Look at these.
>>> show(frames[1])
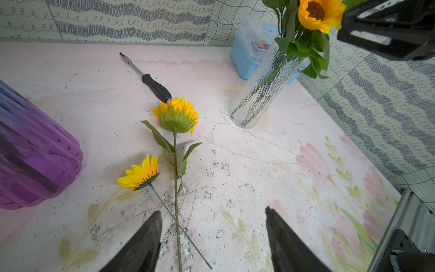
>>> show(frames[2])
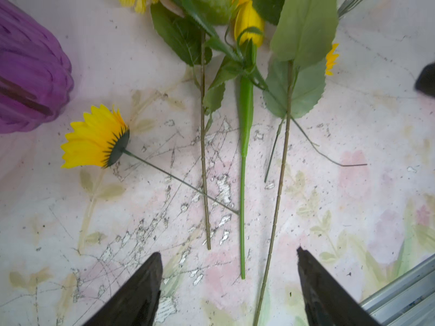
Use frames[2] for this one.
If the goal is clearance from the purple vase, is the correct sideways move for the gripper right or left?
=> Right.
